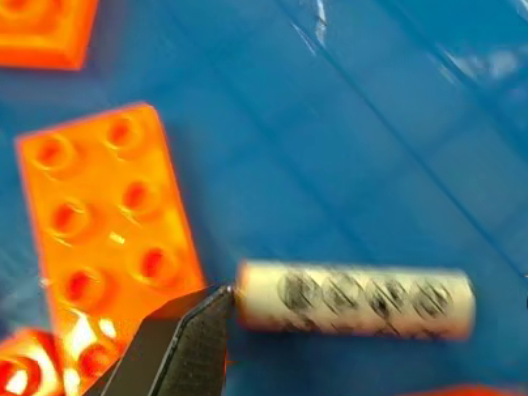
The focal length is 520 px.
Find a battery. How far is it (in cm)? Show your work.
Location: (281, 296)
Edges: (353, 333), (356, 267)
Apparent size = √((356 - 353)² + (333 - 267)²) = 66 px
True size ≈ 1.4 cm
Distance from the camera = focal length · true size / apparent size = 520 · 1.4 / 66 = 11.0 cm
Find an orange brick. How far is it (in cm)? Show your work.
Location: (116, 250)
Edges: (42, 265), (189, 236)
Apparent size = √((189 - 42)² + (265 - 236)²) = 150 px
True size ≈ 3.1 cm
Distance from the camera = focal length · true size / apparent size = 520 · 3.1 / 150 = 10.7 cm
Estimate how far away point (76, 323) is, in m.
0.103
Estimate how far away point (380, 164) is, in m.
0.126
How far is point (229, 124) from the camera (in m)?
0.128
